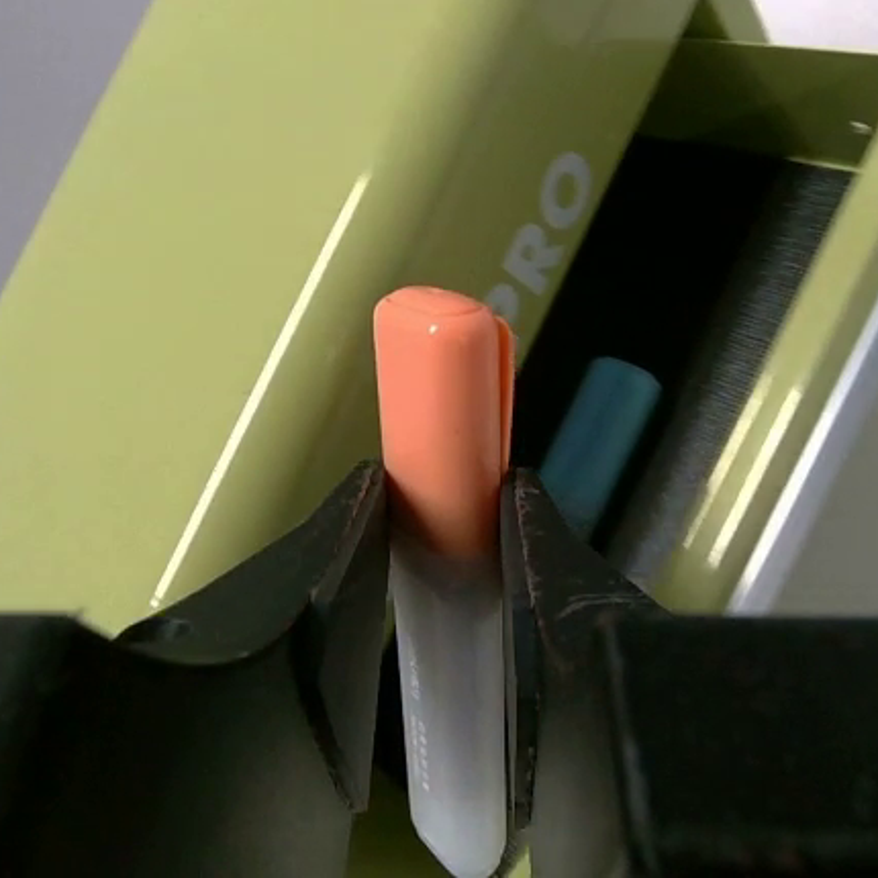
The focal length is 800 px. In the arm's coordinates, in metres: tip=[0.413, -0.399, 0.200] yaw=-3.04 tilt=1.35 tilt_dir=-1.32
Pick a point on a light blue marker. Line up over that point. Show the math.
Light blue marker: at (593, 437)
Going straight down, the gripper lands at: (447, 485)
Error right in the image ≈ -0.007 m, ignoring height (the point only appears right of the landing spot because of the viewpoint)
Error up in the image ≈ 0.038 m
Image right, in the arm's axes = (cos(yaw), sin(yaw)) = (cos(-3.04), sin(-3.04)) = (-0.995, -0.101)
Image up, in the arm's axes = (-sin(yaw), cos(yaw)) = (0.101, -0.995)
Move = error right · image right + error up · image up = -0.007 · (-0.995, -0.101) + 0.038 · (0.101, -0.995) = (0.011, -0.037) m
New position = tip + move = (0.413, -0.399) + (0.011, -0.037) = (0.424, -0.436) m
Distance to move = √(0.011² + (-0.037)²) = 0.039 m
Already lined up (within 0.02 m)? 0.039 ≥ 0.02, so no
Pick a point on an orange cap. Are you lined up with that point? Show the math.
Orange cap: at (446, 411)
Going straight down, the gripper lands at: (447, 485)
Error right in the image ≈ 0.016 m
Error up in the image ≈ 0.002 m
Image right, in the arm's axes = (cos(yaw), sin(yaw)) = (cos(-3.04), sin(-3.04)) = (-0.995, -0.101)
Image up, in the arm's axes = (-sin(yaw), cos(yaw)) = (0.101, -0.995)
Move = error right · image right + error up · image up = 0.016 · (-0.995, -0.101) + 0.002 · (0.101, -0.995) = (-0.016, -0.004) m
New position = tip + move = (0.413, -0.399) + (-0.016, -0.004) = (0.397, -0.403) m
Distance to move = √((-0.016)² + (-0.004)²) = 0.016 m
Lined up (within 0.02 m)? 0.016 < 0.02, so yes
